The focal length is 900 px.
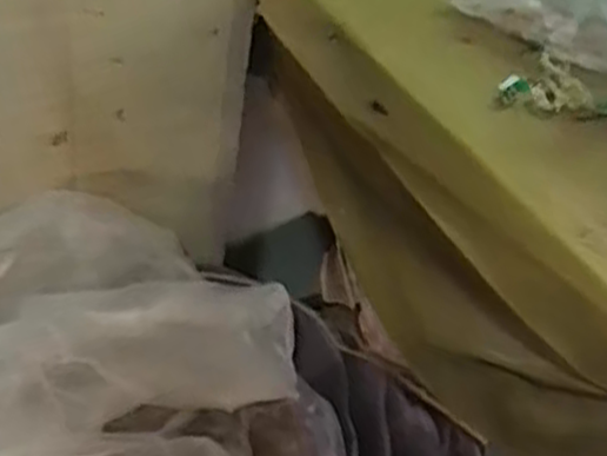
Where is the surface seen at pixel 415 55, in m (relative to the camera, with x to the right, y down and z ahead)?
(0.080, -0.122, 0.640)

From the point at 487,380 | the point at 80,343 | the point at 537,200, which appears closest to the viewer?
the point at 537,200

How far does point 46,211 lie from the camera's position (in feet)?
2.390

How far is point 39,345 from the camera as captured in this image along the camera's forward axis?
24.98 inches

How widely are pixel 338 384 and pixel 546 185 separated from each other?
1.342ft

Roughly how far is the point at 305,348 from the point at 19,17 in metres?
0.413

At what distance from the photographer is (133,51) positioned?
0.721m

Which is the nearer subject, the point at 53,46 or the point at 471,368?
the point at 471,368

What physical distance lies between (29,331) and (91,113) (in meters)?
0.192

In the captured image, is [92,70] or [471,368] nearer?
[471,368]

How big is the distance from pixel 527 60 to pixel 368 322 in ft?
2.124

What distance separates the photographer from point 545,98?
60.4cm

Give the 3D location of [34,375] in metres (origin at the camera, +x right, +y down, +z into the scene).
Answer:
(-0.189, 0.103, 0.636)

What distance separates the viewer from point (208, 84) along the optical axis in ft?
2.529

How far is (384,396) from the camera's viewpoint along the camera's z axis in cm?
89.6

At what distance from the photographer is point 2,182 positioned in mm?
725

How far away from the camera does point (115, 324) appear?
2.170 ft

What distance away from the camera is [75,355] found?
65.1cm

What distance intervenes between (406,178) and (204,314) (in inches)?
8.05

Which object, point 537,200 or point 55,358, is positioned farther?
point 55,358

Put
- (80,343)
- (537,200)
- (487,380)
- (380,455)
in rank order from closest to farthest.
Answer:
(537,200) < (487,380) < (80,343) < (380,455)

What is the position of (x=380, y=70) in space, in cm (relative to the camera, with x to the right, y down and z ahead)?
(5.4, -11.0, 62.8)

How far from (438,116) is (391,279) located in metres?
0.137
